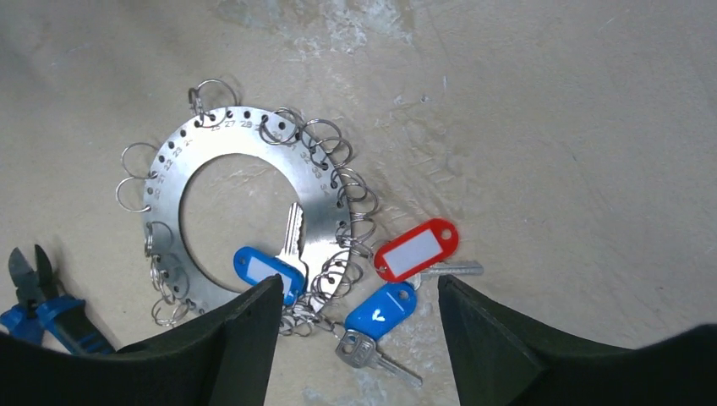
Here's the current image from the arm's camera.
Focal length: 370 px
1. Trimming the image upward from its lower edge, which of the red-tagged key at pixel (426, 244) or the blue tag at pixel (386, 308) is the last to be trimmed off?
the red-tagged key
2. Suppose the image is rotated 180 degrees. Which of the blue tag at pixel (386, 308) or the red-tagged key at pixel (426, 244) would end up nearer the bottom edge?
the red-tagged key
